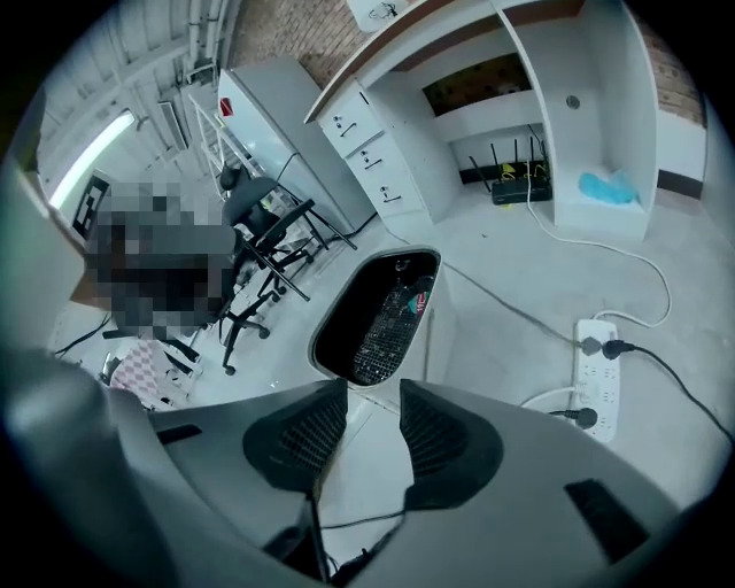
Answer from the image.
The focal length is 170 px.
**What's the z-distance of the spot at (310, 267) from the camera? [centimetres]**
Depth: 138.0 centimetres.

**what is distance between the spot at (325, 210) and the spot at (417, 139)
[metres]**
0.768 metres

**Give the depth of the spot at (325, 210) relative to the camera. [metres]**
It's about 1.158 metres away.

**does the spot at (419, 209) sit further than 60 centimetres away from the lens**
Yes.

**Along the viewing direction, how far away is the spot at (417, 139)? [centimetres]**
The spot at (417, 139) sits about 61.1 centimetres away.

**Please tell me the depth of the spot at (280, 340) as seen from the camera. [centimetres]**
Maybe 86.7 centimetres.

